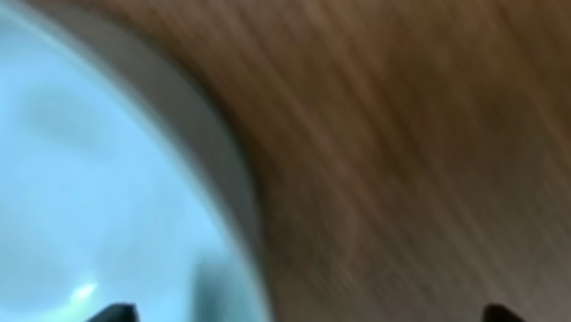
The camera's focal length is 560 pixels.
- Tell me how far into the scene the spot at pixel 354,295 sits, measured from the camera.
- ~132 millimetres
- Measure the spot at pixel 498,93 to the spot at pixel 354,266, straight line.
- ~50 millimetres
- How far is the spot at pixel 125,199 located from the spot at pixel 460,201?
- ~75 millimetres
